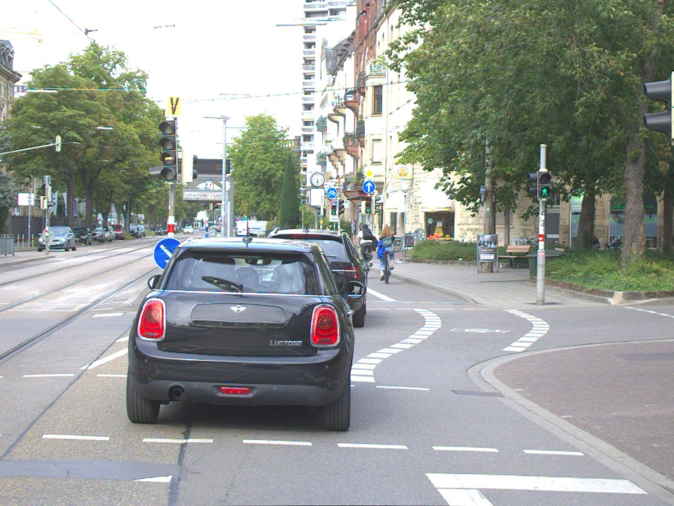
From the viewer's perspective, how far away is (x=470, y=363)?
690 inches

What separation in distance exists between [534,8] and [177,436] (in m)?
24.1

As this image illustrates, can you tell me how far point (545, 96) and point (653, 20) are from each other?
294 cm

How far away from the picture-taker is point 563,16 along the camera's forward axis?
31251mm

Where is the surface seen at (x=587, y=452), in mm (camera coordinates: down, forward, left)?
(1463, 10669, -1849)

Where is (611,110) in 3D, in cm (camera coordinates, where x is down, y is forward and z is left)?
(-327, 3332, -632)

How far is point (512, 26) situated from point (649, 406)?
778 inches

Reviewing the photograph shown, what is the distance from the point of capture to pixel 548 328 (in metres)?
22.7

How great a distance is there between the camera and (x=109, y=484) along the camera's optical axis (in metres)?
8.49

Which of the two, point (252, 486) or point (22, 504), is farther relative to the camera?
point (252, 486)

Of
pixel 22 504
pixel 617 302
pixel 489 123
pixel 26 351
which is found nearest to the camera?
pixel 22 504

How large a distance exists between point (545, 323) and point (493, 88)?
451 inches

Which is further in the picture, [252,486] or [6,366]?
[6,366]

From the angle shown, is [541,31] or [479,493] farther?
[541,31]

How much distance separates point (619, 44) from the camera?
1279 inches

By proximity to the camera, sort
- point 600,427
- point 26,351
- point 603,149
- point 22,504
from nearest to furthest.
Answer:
point 22,504 < point 600,427 < point 26,351 < point 603,149

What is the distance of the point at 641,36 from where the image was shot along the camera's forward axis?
36.4 metres

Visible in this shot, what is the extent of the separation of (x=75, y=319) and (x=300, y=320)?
13.4 m

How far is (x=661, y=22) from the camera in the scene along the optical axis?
37.3 m

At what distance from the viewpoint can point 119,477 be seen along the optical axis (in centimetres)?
867

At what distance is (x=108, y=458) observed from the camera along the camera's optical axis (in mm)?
9364

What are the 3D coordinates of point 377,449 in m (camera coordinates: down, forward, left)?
(1.38, 10.23, -0.29)

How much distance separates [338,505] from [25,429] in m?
3.33
